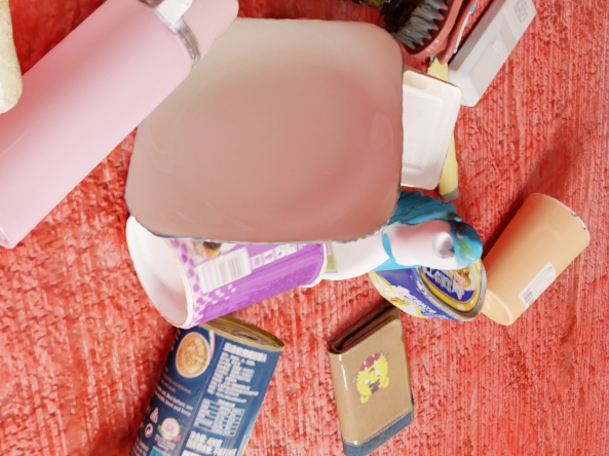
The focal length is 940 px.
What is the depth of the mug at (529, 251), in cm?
95.2
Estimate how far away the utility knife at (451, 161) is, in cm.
84.3
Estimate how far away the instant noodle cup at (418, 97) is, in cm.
67.3
